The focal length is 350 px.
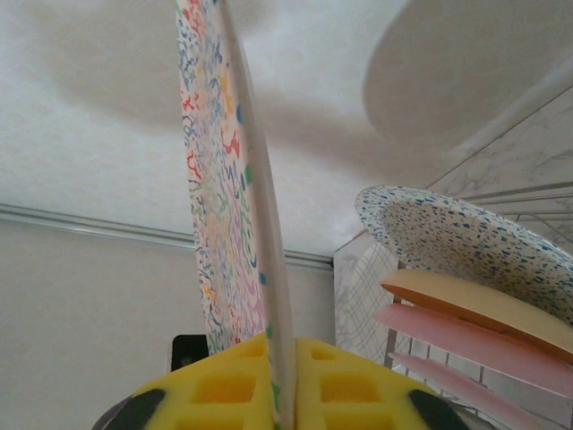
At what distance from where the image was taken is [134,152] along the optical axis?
0.56 m

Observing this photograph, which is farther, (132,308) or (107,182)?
(132,308)

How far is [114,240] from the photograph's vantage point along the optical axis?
0.86 meters

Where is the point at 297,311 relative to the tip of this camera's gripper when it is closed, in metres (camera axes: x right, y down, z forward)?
(0.030, 0.215, 0.857)

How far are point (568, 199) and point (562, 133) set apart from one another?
8.2 centimetres

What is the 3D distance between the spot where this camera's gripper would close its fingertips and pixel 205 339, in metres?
0.21

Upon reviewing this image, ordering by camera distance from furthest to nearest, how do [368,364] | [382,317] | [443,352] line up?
[443,352]
[382,317]
[368,364]

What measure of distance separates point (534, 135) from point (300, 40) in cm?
33.0

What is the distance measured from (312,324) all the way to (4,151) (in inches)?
29.97

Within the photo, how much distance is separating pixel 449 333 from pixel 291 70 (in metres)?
0.32

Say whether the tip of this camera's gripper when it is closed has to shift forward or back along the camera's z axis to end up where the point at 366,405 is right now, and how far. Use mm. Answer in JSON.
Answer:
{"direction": "back", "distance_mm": 34}

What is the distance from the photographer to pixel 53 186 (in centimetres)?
67.5

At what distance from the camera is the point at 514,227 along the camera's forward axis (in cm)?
27.1

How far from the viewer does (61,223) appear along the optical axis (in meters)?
0.81

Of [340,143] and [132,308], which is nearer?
[340,143]

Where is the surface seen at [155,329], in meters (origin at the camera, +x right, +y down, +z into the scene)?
(-0.303, 0.257, 0.810)

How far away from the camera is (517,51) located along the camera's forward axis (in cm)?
37.8

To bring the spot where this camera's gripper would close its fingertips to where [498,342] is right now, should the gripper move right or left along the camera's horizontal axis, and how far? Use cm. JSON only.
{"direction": "right", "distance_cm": 17.4}

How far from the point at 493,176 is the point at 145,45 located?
0.48 meters

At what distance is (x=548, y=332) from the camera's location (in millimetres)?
275

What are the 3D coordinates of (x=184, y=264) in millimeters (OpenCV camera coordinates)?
(-259, 119, 899)

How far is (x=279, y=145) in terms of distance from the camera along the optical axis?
53.4 cm

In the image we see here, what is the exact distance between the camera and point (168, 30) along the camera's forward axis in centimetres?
35.6

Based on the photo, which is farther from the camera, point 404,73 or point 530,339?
point 404,73

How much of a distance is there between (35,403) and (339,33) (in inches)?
32.83

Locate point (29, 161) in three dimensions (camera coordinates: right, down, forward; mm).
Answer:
(-435, -95, 590)

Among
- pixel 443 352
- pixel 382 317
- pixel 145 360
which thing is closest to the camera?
pixel 382 317
